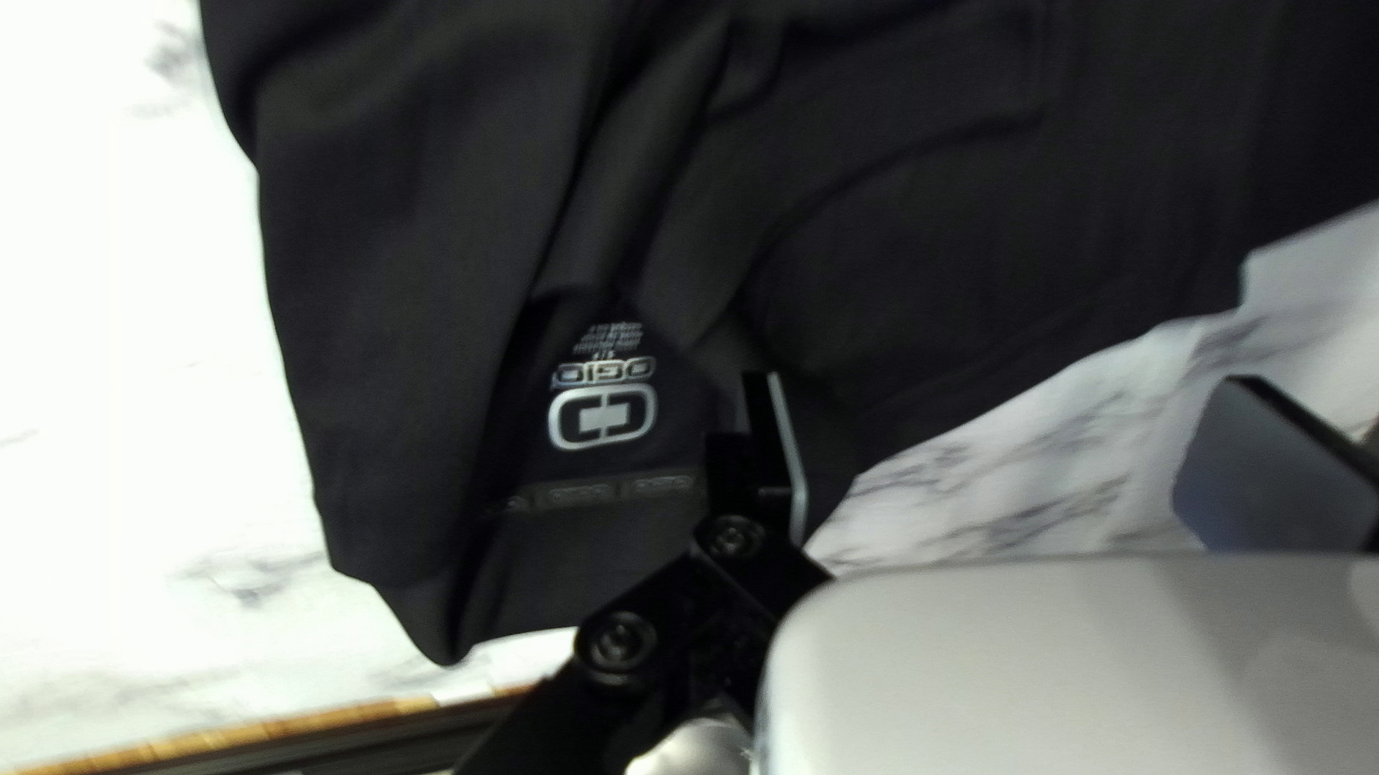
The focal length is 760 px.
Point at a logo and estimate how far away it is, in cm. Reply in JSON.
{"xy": [605, 412], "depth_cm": 26.2}
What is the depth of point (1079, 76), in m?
0.242
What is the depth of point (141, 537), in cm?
24.1
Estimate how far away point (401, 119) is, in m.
0.185
